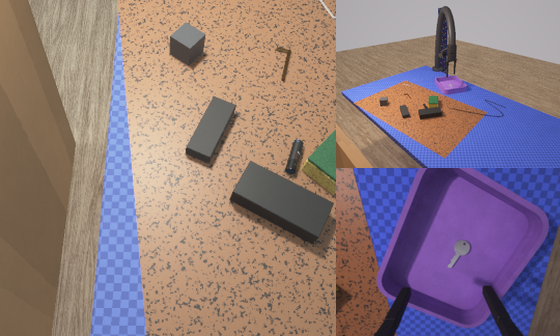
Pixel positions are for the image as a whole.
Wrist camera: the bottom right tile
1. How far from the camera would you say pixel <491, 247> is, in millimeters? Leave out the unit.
215
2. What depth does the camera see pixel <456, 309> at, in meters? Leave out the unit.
0.243
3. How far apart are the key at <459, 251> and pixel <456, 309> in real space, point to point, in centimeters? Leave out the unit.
10.7
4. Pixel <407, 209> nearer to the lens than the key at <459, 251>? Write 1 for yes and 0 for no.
1
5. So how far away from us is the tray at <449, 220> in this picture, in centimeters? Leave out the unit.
20.2
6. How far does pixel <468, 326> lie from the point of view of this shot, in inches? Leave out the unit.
8.6
